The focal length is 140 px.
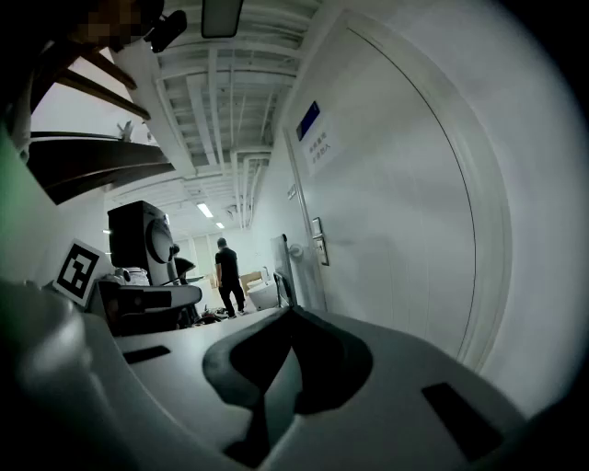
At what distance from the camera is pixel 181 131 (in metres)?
1.081

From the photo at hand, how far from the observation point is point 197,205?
2666 mm

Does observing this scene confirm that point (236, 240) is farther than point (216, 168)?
Yes

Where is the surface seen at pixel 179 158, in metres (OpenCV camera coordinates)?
(-1.441, -1.016, 1.314)

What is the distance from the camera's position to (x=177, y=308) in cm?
12.6

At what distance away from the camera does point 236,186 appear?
2.220 metres

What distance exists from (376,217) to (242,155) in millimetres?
1774

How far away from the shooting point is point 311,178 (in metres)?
0.878

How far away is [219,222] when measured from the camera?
3764mm

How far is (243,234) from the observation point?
4.370 metres

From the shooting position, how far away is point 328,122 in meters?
0.601

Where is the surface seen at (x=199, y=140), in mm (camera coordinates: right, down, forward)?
(-1171, -1232, 1320)

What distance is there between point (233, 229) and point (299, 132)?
4042 mm

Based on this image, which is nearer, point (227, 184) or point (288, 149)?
point (288, 149)

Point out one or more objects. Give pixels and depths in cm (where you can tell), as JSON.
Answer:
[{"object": "person", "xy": [226, 273]}, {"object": "folded trolley", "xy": [279, 268]}, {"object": "white door", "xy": [395, 212], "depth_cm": 43.6}, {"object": "door lock", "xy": [317, 242], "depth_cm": 98.5}]

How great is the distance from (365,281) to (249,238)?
13.675 feet

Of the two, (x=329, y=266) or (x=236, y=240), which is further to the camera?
(x=236, y=240)

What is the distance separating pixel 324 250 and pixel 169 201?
10.754 ft
